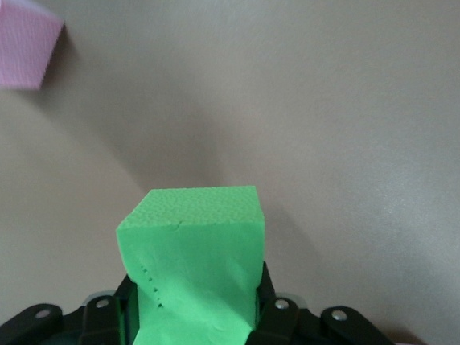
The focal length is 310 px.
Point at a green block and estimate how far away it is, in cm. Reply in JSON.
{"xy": [190, 242], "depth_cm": 12.2}
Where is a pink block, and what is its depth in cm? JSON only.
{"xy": [9, 33], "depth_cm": 20.9}
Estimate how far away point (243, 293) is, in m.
0.126
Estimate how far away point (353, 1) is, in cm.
20.8
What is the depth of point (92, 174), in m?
0.274
